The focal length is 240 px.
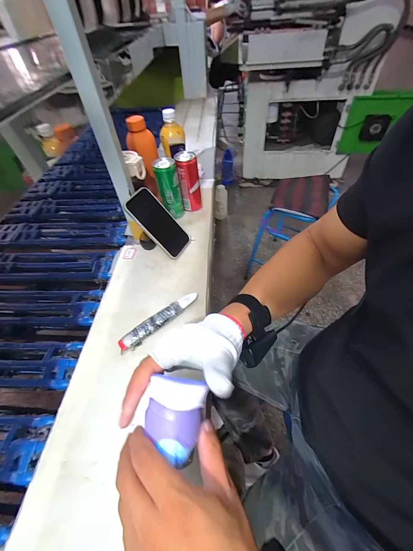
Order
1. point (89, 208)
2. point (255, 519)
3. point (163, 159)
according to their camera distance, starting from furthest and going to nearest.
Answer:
point (89, 208) > point (163, 159) > point (255, 519)

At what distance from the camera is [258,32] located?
1.297 m

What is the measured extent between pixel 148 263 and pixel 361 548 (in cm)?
58.9

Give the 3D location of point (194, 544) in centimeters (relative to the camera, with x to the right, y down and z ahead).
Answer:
(-0.8, 19.0, 17.3)

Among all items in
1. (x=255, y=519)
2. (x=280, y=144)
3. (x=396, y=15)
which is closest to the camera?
(x=255, y=519)

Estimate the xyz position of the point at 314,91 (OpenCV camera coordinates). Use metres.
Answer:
(0.678, -1.149, 1.527)

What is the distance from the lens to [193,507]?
18.0 cm

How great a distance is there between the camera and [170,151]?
0.645 metres

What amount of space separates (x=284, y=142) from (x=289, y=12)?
725 mm

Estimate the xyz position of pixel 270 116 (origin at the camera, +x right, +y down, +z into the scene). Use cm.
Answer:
(44.1, -110.0, 169.3)

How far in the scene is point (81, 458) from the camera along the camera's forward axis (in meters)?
0.334

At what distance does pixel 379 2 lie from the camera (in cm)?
119.2

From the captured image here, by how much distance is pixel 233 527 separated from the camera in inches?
7.23

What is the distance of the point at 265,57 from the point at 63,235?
1495mm

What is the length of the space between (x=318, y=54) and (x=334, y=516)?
73.95 inches

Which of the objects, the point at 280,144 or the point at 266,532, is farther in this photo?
the point at 280,144

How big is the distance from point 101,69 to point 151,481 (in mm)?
1775

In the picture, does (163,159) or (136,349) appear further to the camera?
(163,159)

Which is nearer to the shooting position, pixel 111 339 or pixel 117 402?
pixel 117 402

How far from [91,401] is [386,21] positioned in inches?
80.18

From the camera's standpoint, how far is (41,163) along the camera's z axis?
491 mm

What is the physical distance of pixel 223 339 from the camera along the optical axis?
0.288 metres

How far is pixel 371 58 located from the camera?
4.411 ft
